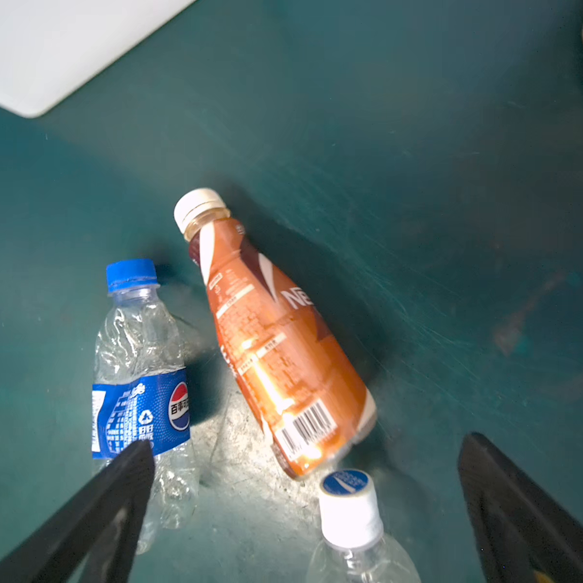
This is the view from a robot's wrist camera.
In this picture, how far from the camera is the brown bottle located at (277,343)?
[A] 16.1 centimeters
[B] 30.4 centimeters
[A]
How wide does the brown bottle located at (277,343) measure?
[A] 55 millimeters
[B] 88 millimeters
[A]
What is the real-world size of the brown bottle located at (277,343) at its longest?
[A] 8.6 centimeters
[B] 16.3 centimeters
[B]
